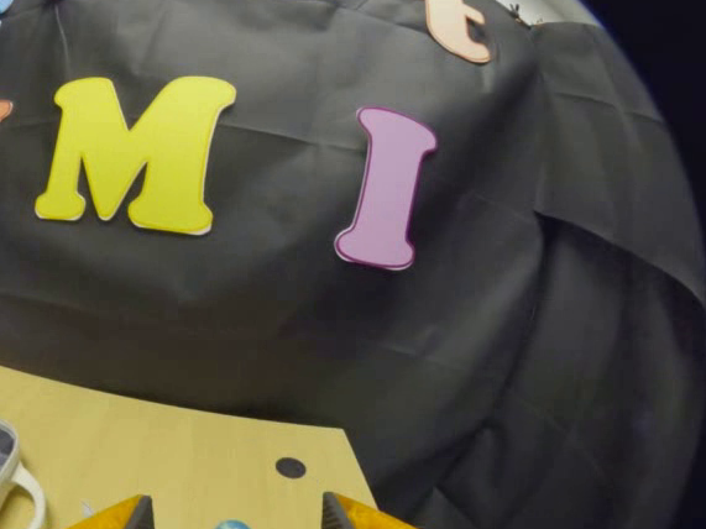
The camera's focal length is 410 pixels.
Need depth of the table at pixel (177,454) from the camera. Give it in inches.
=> 21.0 in, roughly.
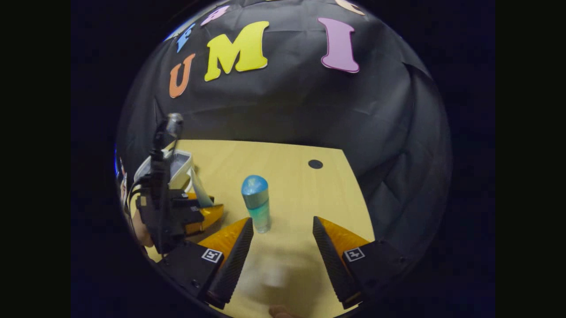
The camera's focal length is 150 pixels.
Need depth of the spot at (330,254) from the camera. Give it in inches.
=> 3.2 in, roughly.
